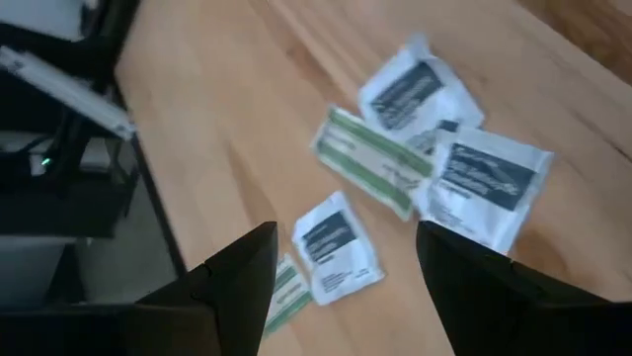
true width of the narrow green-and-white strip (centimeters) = 3.2
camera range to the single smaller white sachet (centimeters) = 19.5
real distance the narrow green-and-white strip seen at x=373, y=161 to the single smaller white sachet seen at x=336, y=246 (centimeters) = 5.7
